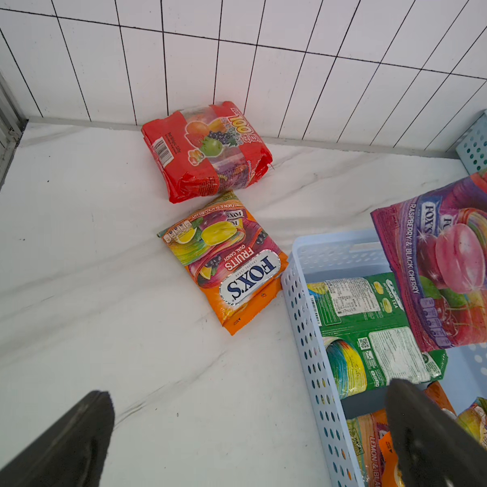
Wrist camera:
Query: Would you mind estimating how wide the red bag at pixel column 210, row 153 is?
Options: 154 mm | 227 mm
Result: 154 mm
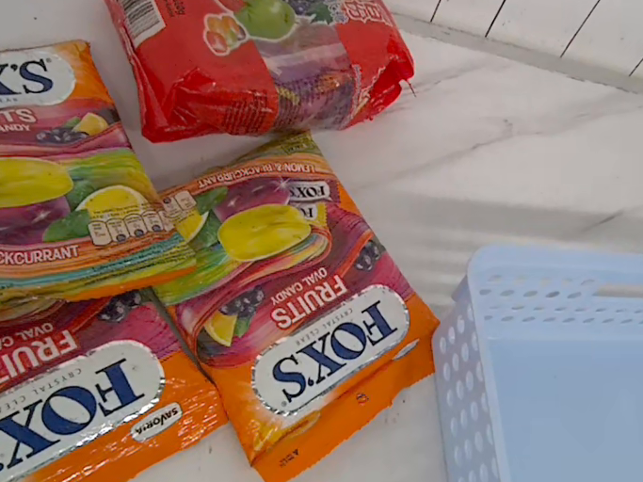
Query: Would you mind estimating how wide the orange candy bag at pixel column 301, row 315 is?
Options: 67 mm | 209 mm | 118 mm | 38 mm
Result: 118 mm
